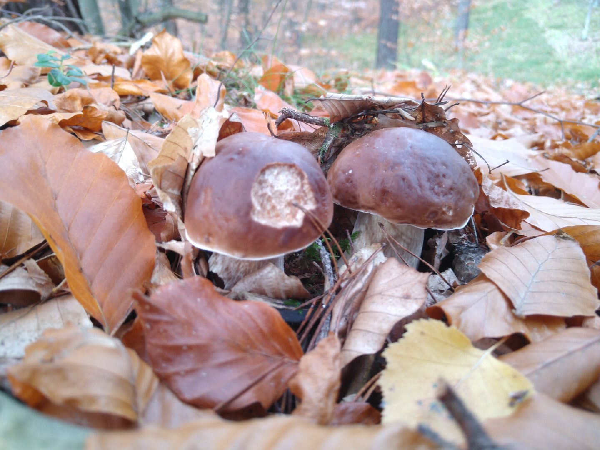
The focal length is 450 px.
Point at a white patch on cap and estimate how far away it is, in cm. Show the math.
Location: (281, 196)
Opposite edges: (271, 226), (291, 164)
Size in pixels = sqrt((291 - 271)**2 + (226 - 164)**2) = 65 px
Physical size ~ 2.5 cm
Distance from the camera = focal length * physical size / size in pixels = 450 * 2.5 / 65 = 17.3 cm
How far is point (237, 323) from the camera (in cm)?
15.1
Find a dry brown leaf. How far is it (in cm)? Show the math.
Location: (216, 345)
Opposite edges: (136, 308), (288, 378)
Size in pixels = sqrt((288 - 136)**2 + (378 - 308)**2) = 167 px
Physical size ~ 5.4 cm
Distance from the camera = focal length * physical size / size in pixels = 450 * 5.4 / 167 = 14.6 cm
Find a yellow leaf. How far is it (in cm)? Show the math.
Location: (450, 366)
Opposite edges: (384, 369), (533, 388)
Size in pixels = sqrt((533 - 384)**2 + (388 - 369)**2) = 150 px
Physical size ~ 4.8 cm
Distance from the camera = focal length * physical size / size in pixels = 450 * 4.8 / 150 = 14.4 cm
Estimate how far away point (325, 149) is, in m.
0.24
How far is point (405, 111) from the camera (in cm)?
23.5
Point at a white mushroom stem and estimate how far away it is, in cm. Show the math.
Location: (237, 267)
Opposite edges: (208, 269), (282, 263)
Size in pixels = sqrt((282 - 208)**2 + (269 - 263)**2) = 74 px
Physical size ~ 3.2 cm
Distance from the camera = focal length * physical size / size in pixels = 450 * 3.2 / 74 = 19.5 cm
